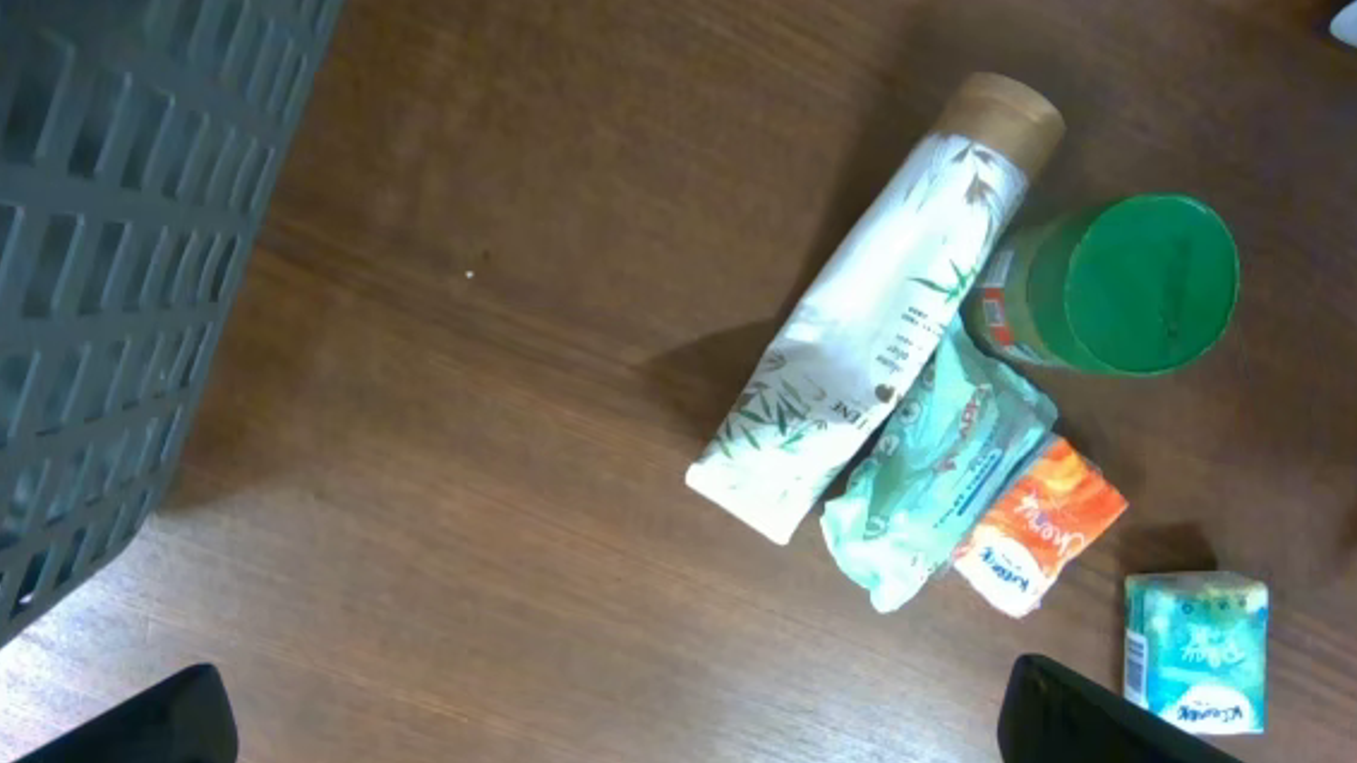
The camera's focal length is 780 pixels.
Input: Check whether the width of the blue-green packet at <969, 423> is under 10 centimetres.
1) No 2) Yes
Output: 2
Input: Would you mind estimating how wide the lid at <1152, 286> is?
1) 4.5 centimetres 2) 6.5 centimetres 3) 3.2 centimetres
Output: 2
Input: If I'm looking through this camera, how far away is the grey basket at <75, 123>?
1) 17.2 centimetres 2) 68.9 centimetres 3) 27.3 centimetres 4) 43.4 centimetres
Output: 1
